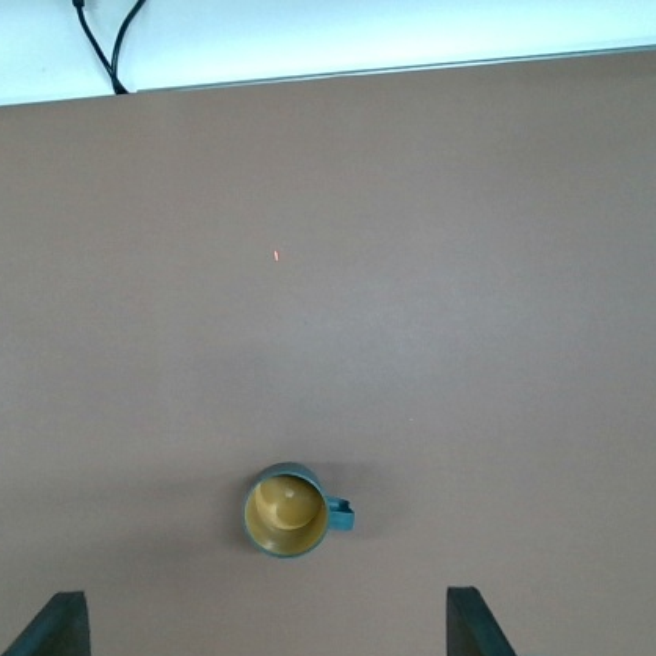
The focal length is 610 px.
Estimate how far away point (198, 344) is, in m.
0.661
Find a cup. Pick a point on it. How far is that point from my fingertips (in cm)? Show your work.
Where the fingertips would meet: at (268, 600), depth: about 16.4 cm
Cup: at (289, 513), depth: about 65.4 cm
Ahead = object depth - fingertip depth = 65.4 - 16.4 = 49.0 cm
Right of the fingertips: about -0.9 cm
Down from the fingertips: about 8.5 cm
Total distance = sqrt(ahead^2 + right^2 + down^2) = sqrt(49.0^2 + (-0.9)^2 + 8.5^2) = 49.7 cm
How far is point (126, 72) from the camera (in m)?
0.661
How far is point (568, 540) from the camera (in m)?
0.658
